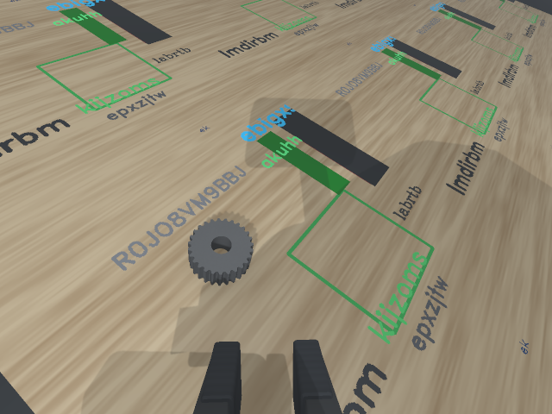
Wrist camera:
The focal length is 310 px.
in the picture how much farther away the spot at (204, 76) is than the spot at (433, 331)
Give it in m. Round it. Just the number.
0.10
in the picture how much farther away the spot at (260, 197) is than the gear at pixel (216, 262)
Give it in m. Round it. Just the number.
0.05
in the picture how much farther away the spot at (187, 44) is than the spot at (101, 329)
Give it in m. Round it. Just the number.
0.15
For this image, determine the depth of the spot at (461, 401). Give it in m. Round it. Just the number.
0.14
